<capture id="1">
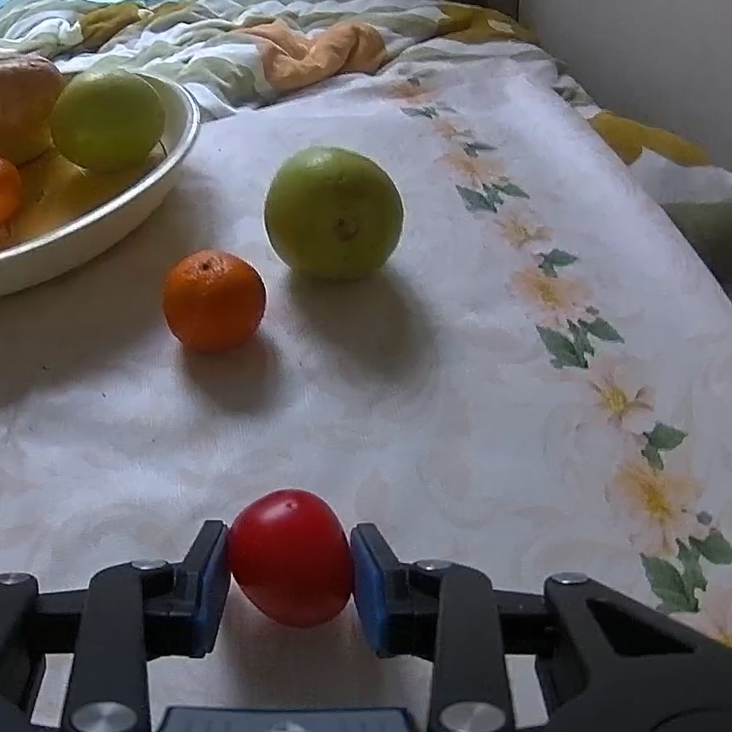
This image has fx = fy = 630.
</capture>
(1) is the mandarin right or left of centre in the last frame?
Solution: left
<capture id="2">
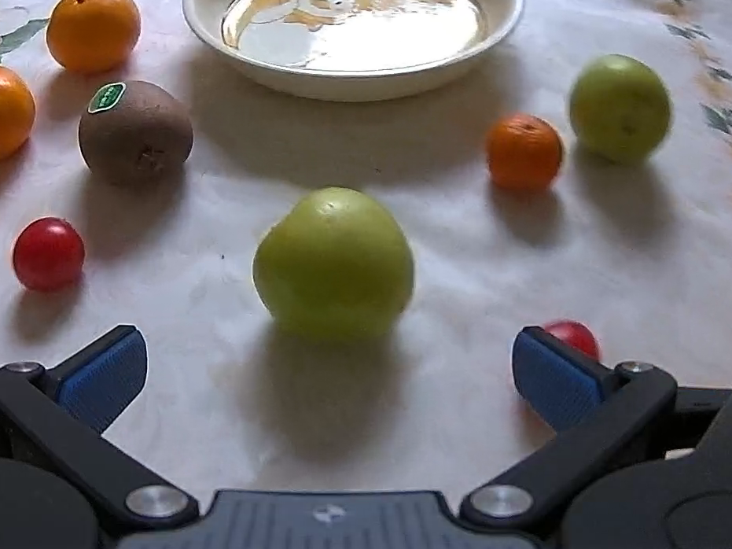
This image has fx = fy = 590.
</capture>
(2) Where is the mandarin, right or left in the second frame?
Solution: right
